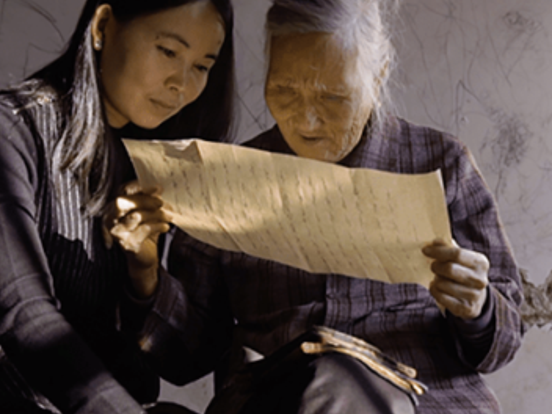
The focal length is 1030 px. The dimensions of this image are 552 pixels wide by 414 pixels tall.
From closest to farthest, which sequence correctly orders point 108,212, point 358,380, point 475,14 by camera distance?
point 358,380, point 108,212, point 475,14

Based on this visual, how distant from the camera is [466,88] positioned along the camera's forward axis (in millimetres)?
2393

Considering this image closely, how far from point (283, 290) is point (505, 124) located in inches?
35.2

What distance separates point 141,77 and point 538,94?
1.11 m

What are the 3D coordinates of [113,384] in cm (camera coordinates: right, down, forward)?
(-20, 23, 140)

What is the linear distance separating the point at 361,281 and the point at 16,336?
55 centimetres

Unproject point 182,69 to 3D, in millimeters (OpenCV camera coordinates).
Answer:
(-142, -215, 1635)

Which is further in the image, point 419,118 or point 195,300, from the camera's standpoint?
point 419,118

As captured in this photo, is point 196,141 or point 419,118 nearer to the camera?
point 196,141

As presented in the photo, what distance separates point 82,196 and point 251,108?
2.97 feet

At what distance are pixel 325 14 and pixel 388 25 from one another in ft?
2.45

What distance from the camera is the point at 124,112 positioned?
1.65 meters

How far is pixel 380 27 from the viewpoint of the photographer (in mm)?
1759

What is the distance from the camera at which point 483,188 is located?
1.72 meters

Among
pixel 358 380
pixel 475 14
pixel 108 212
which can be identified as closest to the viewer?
pixel 358 380

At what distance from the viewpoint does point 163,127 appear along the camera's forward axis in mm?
1698

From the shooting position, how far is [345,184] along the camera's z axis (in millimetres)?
1380

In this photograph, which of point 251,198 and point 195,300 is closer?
point 251,198

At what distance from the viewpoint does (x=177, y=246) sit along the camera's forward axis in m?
1.80

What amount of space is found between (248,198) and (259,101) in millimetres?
1008

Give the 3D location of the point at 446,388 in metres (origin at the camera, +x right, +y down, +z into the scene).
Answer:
(0.27, 0.29, 1.64)

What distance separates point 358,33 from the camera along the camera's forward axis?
170 centimetres

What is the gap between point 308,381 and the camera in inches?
52.6
